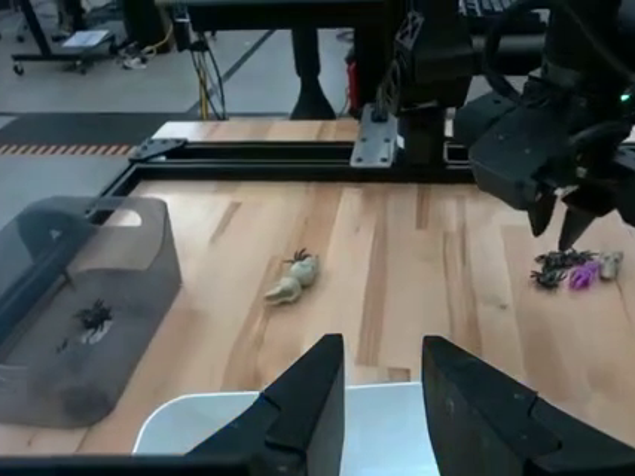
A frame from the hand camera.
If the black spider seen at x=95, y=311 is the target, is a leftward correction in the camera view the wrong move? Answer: No
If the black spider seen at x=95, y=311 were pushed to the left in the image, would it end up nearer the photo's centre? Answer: No
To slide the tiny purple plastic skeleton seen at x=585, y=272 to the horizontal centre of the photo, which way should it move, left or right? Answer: Left
